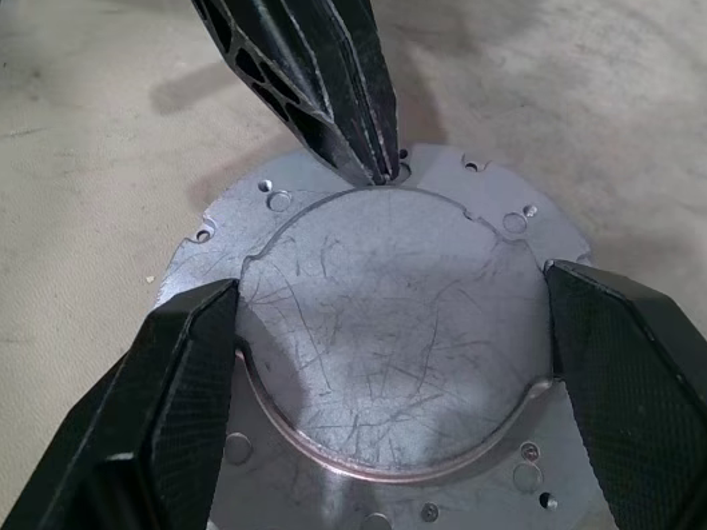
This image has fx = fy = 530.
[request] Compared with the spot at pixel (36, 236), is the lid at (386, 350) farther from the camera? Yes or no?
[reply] No.
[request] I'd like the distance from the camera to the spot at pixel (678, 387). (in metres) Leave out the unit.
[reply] 0.065
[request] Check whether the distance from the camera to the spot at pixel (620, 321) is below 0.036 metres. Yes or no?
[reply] No.
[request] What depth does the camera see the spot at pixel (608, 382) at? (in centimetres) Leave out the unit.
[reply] 8.0
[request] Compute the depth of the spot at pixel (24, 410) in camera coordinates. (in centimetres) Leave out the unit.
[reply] 12.3
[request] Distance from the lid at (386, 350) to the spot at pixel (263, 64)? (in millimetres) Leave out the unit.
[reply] 60
